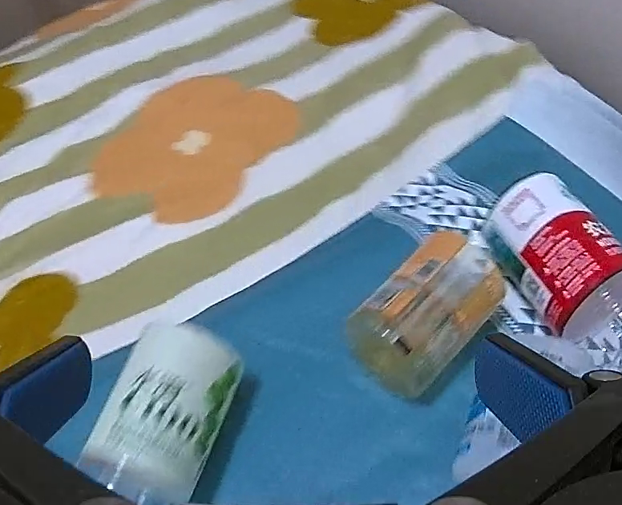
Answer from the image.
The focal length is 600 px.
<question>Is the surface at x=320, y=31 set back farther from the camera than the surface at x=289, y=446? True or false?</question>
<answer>true</answer>
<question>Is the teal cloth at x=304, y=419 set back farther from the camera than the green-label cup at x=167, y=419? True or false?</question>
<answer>true</answer>
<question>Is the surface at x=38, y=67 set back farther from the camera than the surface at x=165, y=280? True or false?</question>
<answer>true</answer>
